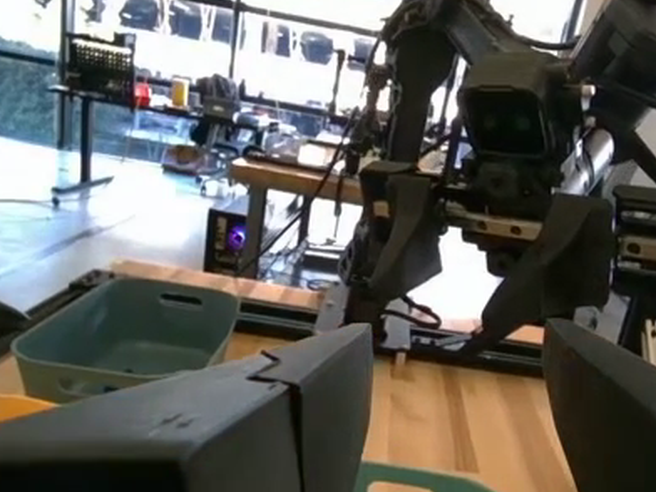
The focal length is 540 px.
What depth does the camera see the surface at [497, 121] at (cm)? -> Somewhere near 27.7 cm.
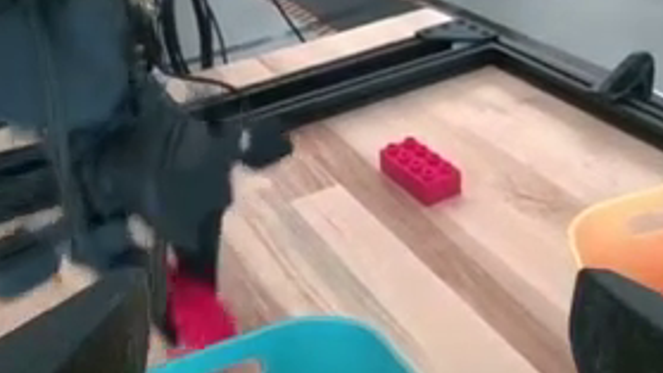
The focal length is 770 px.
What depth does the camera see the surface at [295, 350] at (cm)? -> Somewhere near 35.9 cm.
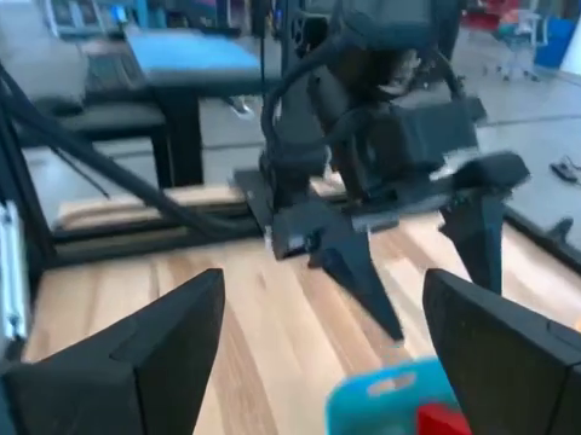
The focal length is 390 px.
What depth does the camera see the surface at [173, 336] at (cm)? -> Somewhere near 7.1 cm.
